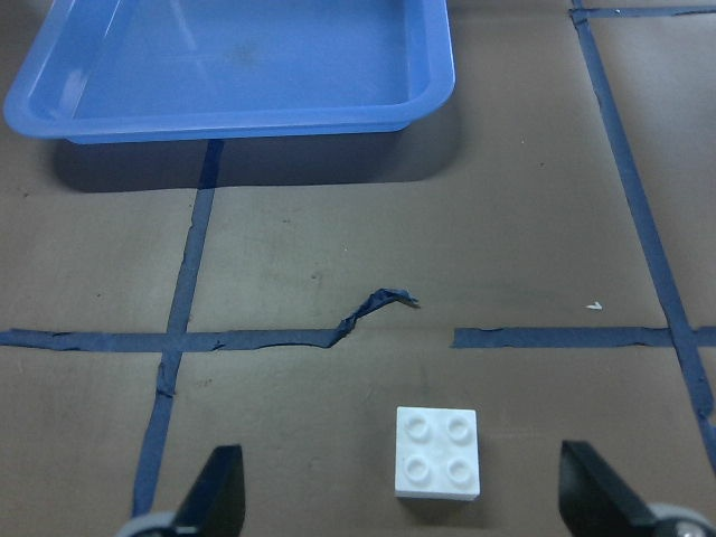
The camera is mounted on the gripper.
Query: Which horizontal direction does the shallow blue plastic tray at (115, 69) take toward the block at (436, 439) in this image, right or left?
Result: Right.
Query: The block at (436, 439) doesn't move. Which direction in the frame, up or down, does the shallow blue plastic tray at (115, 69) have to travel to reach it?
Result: Down.
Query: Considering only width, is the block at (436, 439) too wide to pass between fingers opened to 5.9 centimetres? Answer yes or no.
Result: No.
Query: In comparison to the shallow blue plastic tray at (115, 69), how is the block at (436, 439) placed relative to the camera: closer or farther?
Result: Closer.
